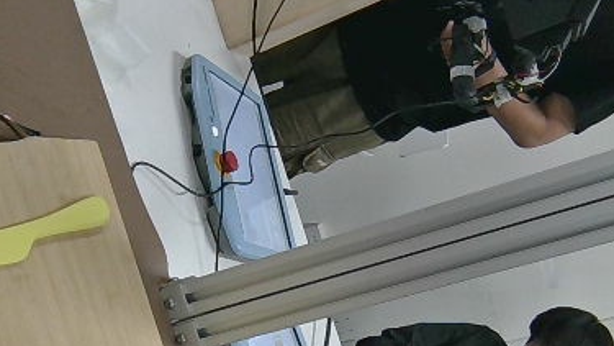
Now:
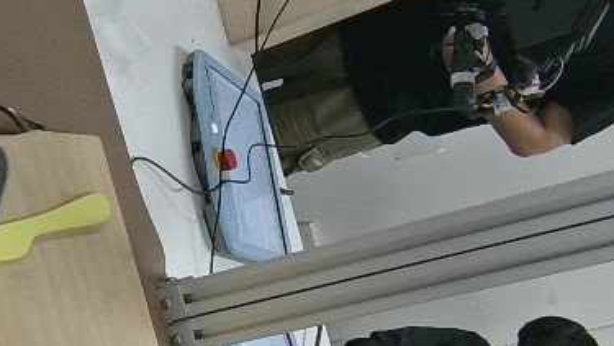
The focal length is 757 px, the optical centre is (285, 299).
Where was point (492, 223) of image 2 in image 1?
[487, 210]
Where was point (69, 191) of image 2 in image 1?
[68, 195]
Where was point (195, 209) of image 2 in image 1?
[198, 211]
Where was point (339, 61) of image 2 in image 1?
[339, 61]
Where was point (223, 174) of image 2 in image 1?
[225, 176]
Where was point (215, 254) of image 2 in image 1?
[220, 256]
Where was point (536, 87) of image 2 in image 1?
[535, 77]
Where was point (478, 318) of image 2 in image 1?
[490, 312]
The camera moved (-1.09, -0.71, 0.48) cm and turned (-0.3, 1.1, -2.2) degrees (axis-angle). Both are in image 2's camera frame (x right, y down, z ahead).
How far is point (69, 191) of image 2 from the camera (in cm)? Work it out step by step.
Same point in image 1: (68, 195)
Lens distortion: small
With the camera's turn undone = (68, 195) rotated by (0.3, -1.1, 2.2) degrees = (56, 182)
Parallax in x = 56 - 69 = -13 px
Pixels from centre = 56 - 285 = -229 px
Depth = (focal length * move right - pixels from centre * move ahead) / parallax = (757 * (-1.09) - (-229) * 0.48) / (-13) = (-825.13 - (-109.92)) / (-13) = -715.21 / (-13) = 55.0 cm
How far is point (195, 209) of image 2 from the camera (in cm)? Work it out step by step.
Same point in image 1: (198, 211)
Lens distortion: small
With the camera's turn undone = (198, 211) rotated by (0.3, -1.1, 2.2) degrees = (187, 203)
Parallax in x = 187 - 195 = -8 px, too small to triangulate
Depth ~ 99.0 cm
